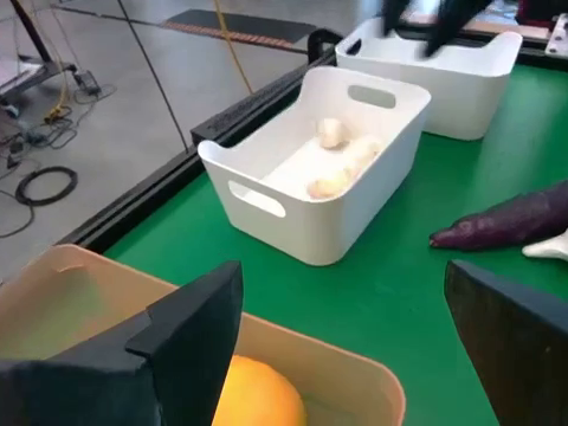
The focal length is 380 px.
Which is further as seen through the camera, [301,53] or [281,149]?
[301,53]

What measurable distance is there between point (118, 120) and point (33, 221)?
88.2 centimetres

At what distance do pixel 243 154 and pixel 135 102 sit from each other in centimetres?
244.4

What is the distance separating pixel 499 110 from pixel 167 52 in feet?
10.423

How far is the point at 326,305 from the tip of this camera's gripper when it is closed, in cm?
19.9

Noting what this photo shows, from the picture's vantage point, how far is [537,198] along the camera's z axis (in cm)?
30.5

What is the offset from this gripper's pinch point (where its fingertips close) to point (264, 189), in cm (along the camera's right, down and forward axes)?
(-3.1, -3.7, 17.6)

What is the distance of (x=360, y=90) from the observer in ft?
1.340

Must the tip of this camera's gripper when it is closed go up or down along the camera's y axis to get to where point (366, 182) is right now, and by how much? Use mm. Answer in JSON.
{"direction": "up", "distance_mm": 44}

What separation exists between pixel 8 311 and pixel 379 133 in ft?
1.172

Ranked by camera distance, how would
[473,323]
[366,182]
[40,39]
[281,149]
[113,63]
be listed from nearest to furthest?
[473,323] → [366,182] → [281,149] → [40,39] → [113,63]

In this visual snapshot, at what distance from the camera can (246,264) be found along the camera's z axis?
0.338 m

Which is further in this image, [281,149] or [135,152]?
[135,152]

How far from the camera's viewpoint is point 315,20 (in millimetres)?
3358

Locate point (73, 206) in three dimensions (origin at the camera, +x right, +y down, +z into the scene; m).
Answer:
(-0.951, -0.029, 1.799)

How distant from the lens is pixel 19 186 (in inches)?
76.67

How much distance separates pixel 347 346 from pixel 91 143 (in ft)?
7.487

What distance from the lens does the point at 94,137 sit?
2.249 m

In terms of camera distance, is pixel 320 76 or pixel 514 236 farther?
pixel 320 76

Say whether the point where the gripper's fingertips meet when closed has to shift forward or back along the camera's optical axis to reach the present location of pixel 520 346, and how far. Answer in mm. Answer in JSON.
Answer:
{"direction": "back", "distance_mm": 37}

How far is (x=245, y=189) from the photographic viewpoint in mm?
341

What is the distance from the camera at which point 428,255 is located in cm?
32.2

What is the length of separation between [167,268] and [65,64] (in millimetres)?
3059

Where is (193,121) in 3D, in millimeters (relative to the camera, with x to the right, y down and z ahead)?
(-533, -545, 2323)

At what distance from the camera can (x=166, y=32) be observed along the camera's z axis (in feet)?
11.438

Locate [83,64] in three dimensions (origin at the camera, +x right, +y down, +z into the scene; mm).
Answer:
(-1557, -1157, 3084)

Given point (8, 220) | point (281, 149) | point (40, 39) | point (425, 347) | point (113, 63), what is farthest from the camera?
point (113, 63)
